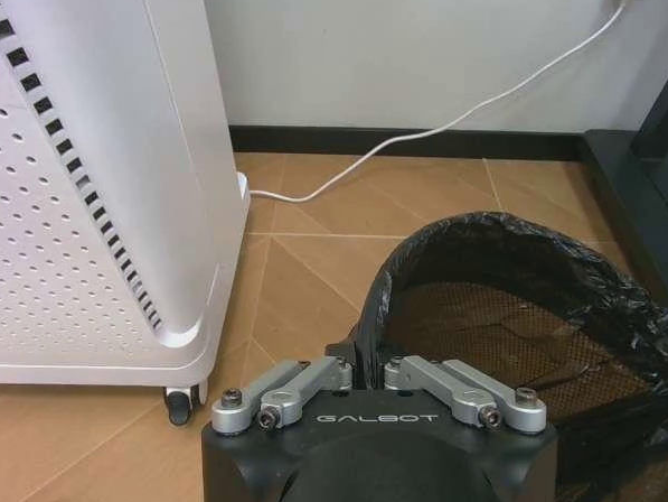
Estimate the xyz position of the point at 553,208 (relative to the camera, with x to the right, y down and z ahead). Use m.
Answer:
(0.398, -0.076, 0.789)

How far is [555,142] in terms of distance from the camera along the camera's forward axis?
85.5cm

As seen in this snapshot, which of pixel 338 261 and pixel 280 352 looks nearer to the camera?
pixel 280 352

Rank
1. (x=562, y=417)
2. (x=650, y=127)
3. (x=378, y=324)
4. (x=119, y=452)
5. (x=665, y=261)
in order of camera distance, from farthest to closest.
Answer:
(x=650, y=127), (x=665, y=261), (x=119, y=452), (x=562, y=417), (x=378, y=324)

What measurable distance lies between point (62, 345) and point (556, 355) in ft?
1.458

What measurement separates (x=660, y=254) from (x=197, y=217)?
1.984 ft

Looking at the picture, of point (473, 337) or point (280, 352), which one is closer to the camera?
point (473, 337)

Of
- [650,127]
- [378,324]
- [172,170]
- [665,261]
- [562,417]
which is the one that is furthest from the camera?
[650,127]

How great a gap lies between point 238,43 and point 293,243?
1.171 ft

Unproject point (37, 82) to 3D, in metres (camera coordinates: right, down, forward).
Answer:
(-0.167, -0.095, 0.248)

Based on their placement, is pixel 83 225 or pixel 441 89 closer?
pixel 83 225

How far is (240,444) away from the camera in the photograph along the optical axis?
0.399ft

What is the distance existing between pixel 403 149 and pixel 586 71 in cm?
34.6

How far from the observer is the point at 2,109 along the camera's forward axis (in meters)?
0.249

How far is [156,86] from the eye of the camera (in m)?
0.340

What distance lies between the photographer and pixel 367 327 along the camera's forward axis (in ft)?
0.650

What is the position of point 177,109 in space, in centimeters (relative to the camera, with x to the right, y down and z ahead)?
(-13.7, -12.4, 38.6)

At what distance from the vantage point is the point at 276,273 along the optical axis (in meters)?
0.687

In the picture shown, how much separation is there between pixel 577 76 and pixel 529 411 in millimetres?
826

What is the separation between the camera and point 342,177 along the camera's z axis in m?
0.850

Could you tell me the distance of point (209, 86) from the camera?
1.601 ft

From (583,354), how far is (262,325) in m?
0.424

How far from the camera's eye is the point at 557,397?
30.1 centimetres
